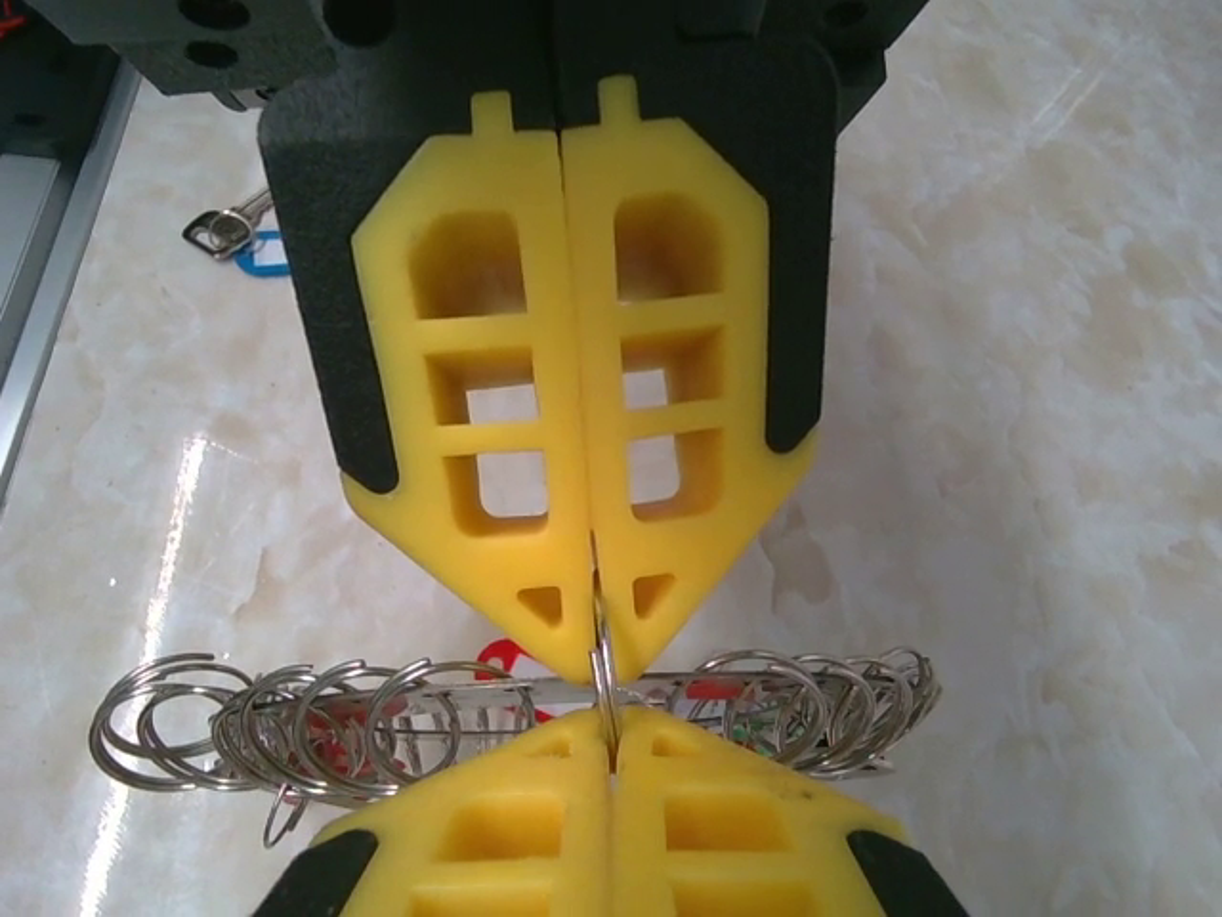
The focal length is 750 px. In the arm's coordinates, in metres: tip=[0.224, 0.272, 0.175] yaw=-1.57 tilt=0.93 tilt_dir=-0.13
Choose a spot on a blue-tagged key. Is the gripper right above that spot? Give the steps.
Blue-tagged key: at (239, 234)
Going straight down, the gripper lands at: (518, 808)
Error right in the picture ~ -0.125 m
Error up in the picture ~ 0.209 m
Picture right, in the arm's axes = (cos(yaw), sin(yaw)) = (cos(-1.57), sin(-1.57)) = (0.001, -1.000)
Picture up, in the arm's axes = (-sin(yaw), cos(yaw)) = (1.000, 0.001)
Move = error right * picture right + error up * picture up = -0.125 * (0.001, -1.000) + 0.209 * (1.000, 0.001) = (0.209, 0.125) m
Target = tip + move = (0.224, 0.272) + (0.209, 0.125) = (0.433, 0.397) m
Length of the move = sqrt(0.209**2 + 0.125**2) = 0.244 m
Lined up (within 0.02 m)? 0.244 >= 0.02, so no
